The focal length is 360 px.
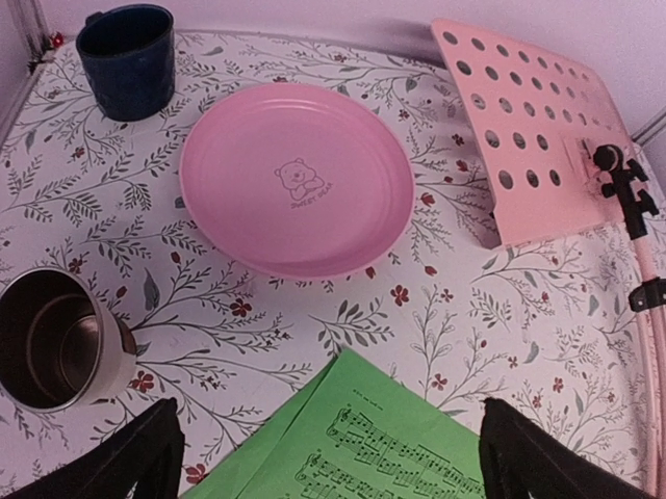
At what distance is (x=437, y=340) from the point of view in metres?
0.278

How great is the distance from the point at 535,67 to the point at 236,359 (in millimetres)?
484

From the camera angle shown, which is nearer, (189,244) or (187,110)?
(189,244)

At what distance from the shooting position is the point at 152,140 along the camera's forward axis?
0.290 meters

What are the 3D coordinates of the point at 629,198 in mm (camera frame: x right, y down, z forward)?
(342, -54, 304)

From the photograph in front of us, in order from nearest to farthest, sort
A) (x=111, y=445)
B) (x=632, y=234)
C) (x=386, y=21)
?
(x=111, y=445) → (x=632, y=234) → (x=386, y=21)

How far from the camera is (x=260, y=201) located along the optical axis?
0.285 meters

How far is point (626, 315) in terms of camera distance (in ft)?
1.157

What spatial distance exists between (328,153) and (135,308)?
0.212m

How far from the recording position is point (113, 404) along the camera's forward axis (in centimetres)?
19.9

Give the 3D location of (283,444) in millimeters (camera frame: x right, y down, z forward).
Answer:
(-32, 138, 218)

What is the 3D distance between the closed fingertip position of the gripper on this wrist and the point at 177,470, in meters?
0.051

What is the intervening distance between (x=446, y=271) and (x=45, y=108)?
444mm

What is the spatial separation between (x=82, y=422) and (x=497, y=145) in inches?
16.67

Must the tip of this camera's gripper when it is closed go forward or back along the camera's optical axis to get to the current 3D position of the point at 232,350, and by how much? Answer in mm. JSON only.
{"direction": "forward", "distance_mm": 144}

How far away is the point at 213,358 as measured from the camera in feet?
0.763

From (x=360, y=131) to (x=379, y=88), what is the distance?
10.1 centimetres

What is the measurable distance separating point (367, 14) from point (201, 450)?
0.504 m

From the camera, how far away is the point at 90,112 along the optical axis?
286 millimetres

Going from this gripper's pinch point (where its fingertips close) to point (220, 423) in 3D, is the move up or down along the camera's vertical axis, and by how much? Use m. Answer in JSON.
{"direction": "down", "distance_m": 0.071}

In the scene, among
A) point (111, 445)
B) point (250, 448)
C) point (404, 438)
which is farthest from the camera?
point (404, 438)

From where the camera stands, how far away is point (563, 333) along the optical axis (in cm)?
31.3

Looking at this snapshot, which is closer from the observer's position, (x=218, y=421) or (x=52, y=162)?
(x=218, y=421)

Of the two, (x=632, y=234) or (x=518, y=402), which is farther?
(x=632, y=234)

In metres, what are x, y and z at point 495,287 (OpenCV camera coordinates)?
(0.159, 0.041, 0.314)

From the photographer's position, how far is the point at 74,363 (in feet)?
0.661

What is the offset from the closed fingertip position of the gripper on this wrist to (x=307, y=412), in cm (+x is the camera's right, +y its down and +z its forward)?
(-1.6, 6.6, 13.8)
